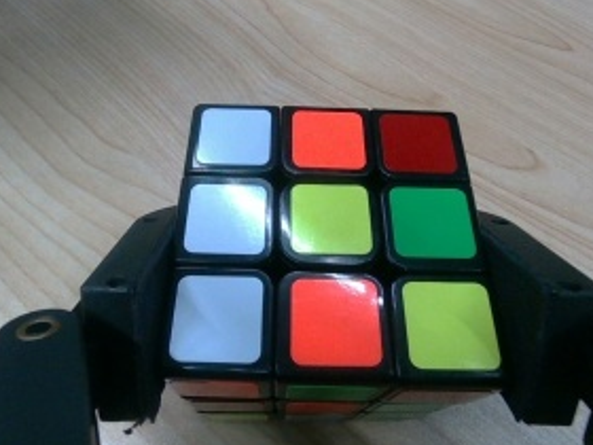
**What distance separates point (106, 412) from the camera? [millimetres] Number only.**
69

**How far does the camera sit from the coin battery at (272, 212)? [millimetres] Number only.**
not in view

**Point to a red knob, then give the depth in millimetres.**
no red knob in this image

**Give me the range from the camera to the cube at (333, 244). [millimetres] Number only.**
70

